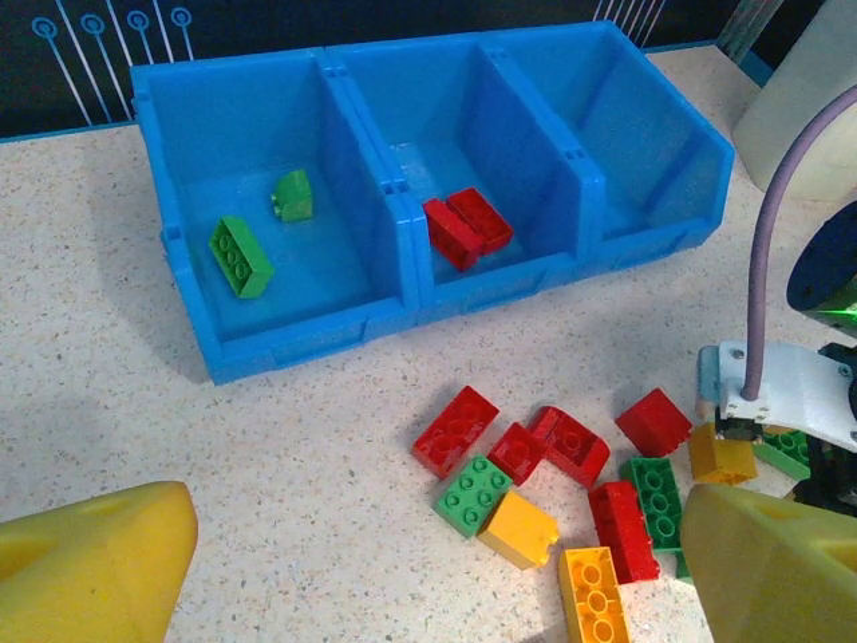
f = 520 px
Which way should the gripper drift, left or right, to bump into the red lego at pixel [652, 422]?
right
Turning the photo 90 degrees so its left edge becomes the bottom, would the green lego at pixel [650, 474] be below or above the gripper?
above
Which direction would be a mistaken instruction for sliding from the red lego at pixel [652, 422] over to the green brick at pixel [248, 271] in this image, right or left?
right
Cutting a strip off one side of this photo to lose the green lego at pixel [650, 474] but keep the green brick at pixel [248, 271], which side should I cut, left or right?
right
